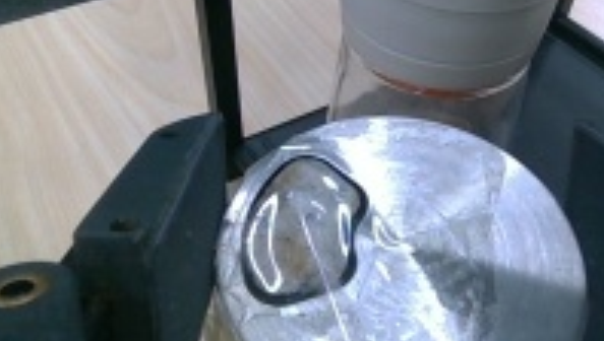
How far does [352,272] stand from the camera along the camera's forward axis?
0.229 ft

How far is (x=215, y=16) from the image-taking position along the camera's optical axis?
0.158 metres

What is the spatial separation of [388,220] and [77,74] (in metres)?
0.204

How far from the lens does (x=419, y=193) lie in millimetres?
73

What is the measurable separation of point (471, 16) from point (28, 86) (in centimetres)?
19.2

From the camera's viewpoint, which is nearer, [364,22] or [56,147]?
[364,22]

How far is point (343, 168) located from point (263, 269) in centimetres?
1.4

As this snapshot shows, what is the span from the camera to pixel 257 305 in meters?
0.070

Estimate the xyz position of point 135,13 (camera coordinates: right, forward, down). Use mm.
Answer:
(-68, 273, -65)

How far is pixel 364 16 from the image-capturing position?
106 millimetres

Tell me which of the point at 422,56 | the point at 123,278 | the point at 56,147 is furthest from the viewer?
the point at 56,147

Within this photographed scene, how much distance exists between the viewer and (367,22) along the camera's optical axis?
0.351ft

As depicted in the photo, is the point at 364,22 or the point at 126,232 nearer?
the point at 126,232

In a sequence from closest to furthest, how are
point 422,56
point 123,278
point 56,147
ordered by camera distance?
1. point 123,278
2. point 422,56
3. point 56,147

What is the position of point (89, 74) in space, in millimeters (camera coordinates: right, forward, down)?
(-78, 249, -36)

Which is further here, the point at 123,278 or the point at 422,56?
the point at 422,56

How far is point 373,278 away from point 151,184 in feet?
0.082

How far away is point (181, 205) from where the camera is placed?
0.067 meters

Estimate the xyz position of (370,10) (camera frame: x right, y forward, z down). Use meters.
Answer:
(0.011, 0.105, -0.026)

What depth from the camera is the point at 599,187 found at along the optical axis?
77 millimetres

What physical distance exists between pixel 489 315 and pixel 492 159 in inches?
0.71

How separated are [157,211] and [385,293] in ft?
0.080

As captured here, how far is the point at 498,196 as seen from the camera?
0.073m
